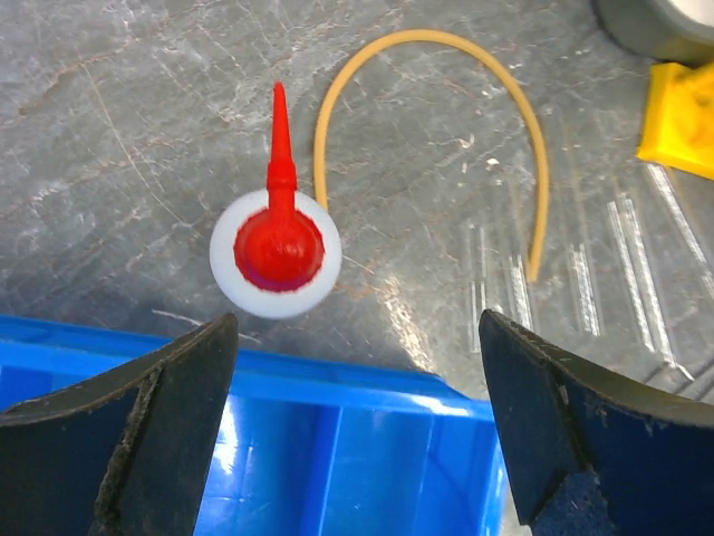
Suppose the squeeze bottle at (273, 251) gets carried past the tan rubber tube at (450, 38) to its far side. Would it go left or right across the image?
right
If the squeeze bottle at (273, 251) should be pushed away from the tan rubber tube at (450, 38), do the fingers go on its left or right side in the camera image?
right
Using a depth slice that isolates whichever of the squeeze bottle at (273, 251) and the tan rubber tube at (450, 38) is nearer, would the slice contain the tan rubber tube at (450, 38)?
no
